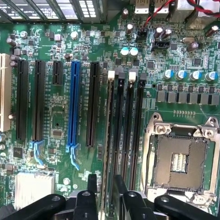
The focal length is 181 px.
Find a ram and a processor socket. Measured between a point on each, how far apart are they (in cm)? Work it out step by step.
Ram: pixel (109, 133), depth ≈ 19.7 cm
Processor socket: pixel (178, 160), depth ≈ 19.1 cm
Difference across the image ≈ 7.9 cm
Depth difference = 19.7 - 19.1 = 0.6 cm
Straight-line distance = √(difference across the image² + depth difference²) = √(7.9² + 0.6²) = 7.9 cm
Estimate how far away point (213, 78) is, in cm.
17.4
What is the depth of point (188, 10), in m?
0.157
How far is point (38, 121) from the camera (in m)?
0.202
